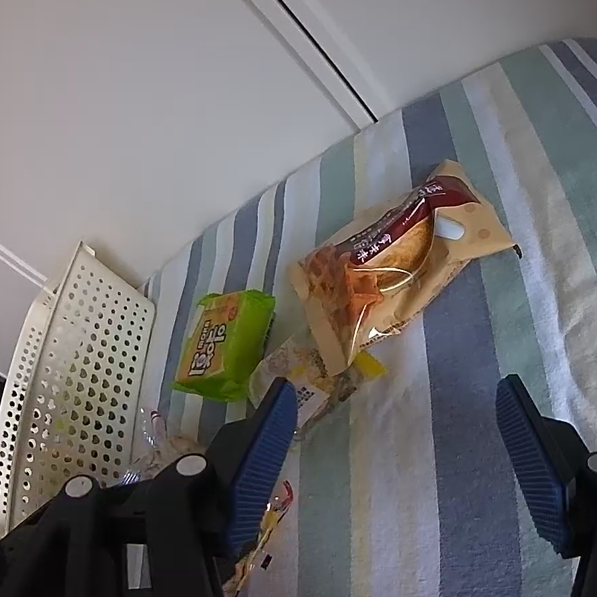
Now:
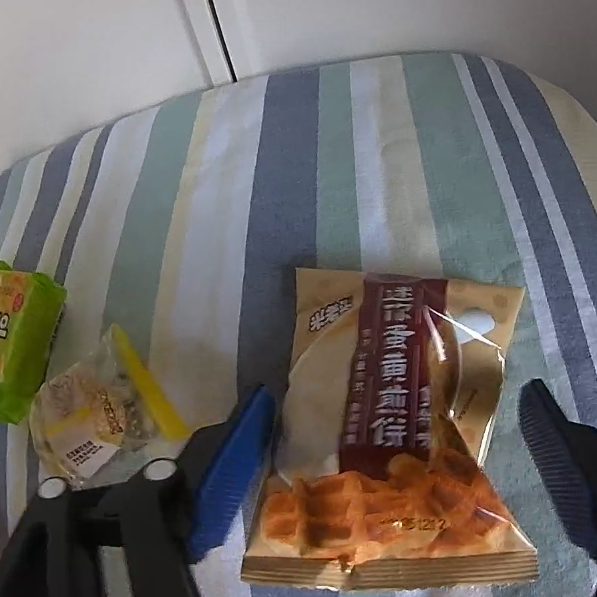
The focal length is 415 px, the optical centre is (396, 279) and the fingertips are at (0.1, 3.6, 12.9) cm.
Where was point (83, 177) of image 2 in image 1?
[272, 220]
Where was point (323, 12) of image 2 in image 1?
[428, 49]
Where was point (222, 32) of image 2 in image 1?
[354, 89]
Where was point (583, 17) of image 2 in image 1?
out of view
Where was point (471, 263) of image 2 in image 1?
[592, 195]
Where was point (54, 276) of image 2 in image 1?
[262, 290]
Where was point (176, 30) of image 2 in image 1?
[317, 99]
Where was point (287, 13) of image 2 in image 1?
[396, 59]
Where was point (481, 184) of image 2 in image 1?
[587, 136]
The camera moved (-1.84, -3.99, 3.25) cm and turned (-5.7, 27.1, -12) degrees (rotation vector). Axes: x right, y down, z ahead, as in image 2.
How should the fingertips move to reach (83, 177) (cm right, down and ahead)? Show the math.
Match in image 1: (272, 220)
Lens distortion: too large to triangulate
Estimated depth ≈ 18.5 cm
Right of the camera ≈ -18.2 cm
Down from the camera ≈ -5.9 cm
Offset = (right, down, depth) - fingertips = (-18.2, -5.9, 18.5) - (0.1, 3.6, 12.9) = (-18.3, -9.5, 5.6) cm
Between the fingers? no
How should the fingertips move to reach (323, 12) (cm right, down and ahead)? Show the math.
Match in image 1: (428, 49)
Lens distortion: too large to triangulate
Estimated depth ≈ 19.5 cm
Right of the camera ≈ -4.1 cm
Down from the camera ≈ -15.0 cm
Offset = (right, down, depth) - fingertips = (-4.1, -15.0, 19.5) - (0.1, 3.6, 12.9) = (-4.2, -18.6, 6.6) cm
Between the fingers? no
